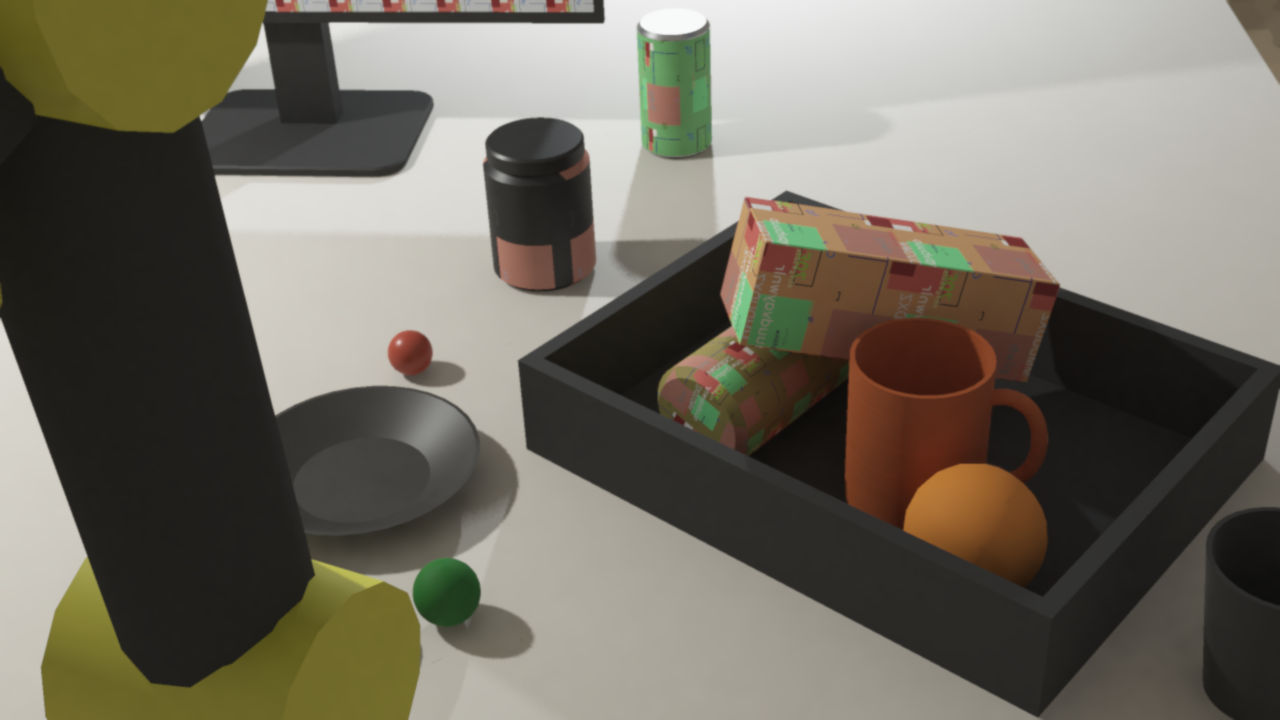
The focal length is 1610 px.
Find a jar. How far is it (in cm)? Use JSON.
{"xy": [539, 204], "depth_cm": 124.5}
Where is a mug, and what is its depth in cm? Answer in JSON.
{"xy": [920, 425], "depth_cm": 97.6}
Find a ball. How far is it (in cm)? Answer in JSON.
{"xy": [410, 352], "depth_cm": 118.3}
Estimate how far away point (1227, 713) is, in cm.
89.5
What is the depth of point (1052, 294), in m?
1.048
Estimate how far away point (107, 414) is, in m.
0.549
